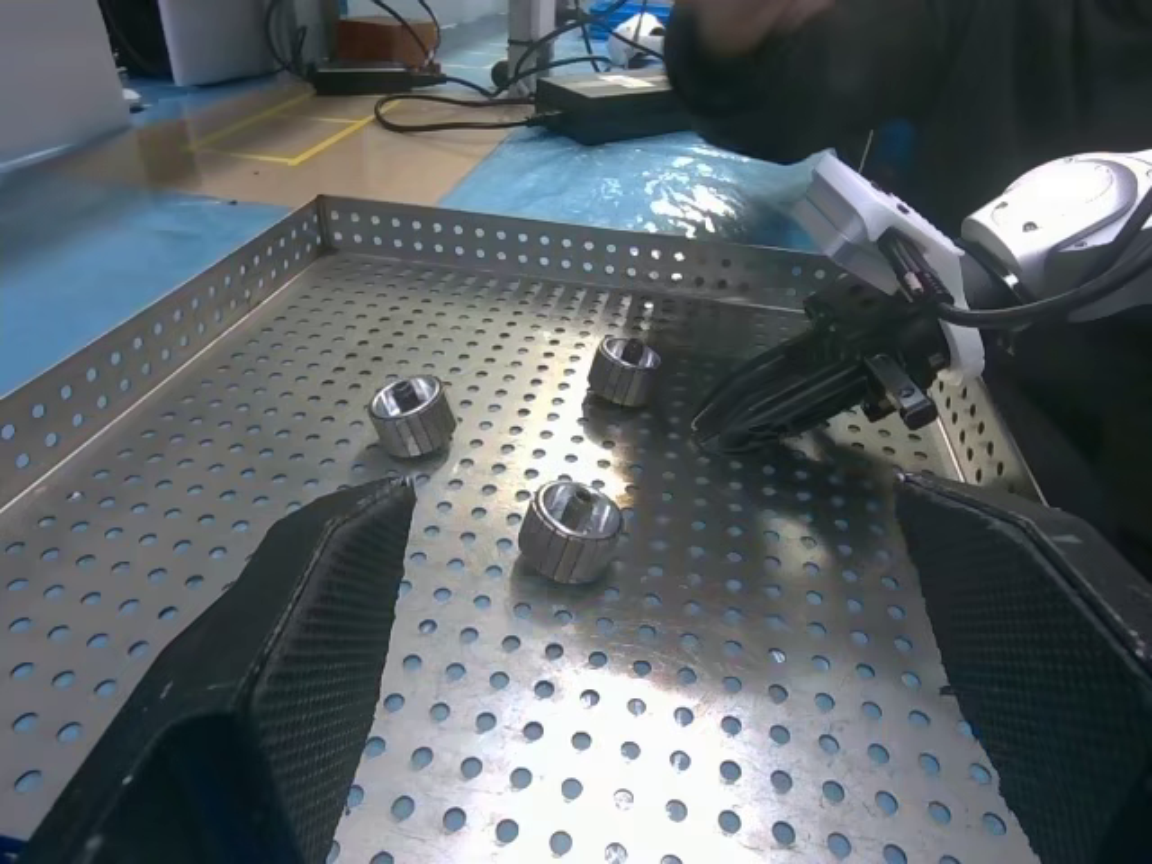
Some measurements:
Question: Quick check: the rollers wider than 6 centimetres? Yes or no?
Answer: No.

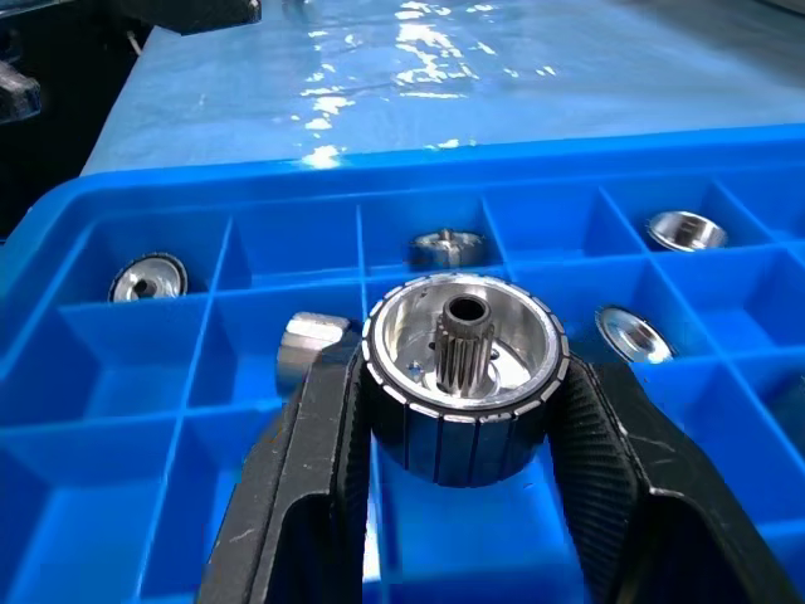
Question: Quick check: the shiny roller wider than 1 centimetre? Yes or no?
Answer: Yes.

